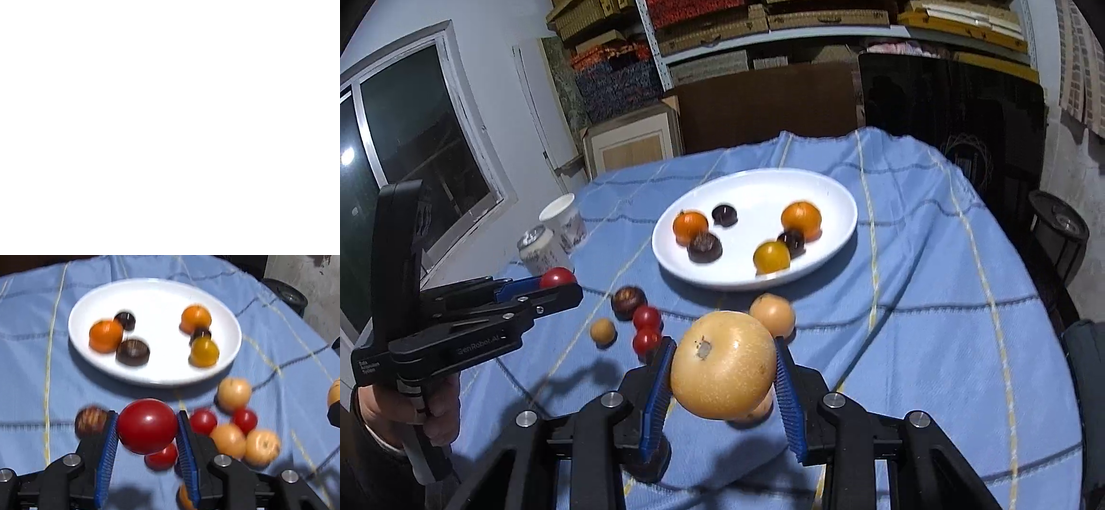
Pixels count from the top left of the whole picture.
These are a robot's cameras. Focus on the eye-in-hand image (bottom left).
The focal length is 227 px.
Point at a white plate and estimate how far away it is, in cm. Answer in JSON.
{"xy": [157, 296], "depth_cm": 41.7}
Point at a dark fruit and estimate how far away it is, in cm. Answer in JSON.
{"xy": [91, 420], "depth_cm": 21.8}
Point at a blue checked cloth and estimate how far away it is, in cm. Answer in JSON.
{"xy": [2, 348], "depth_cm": 31.1}
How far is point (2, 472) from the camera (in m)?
0.067
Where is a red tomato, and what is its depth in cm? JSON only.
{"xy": [148, 425], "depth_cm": 10.5}
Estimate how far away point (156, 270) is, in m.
0.536
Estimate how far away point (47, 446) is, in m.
0.214
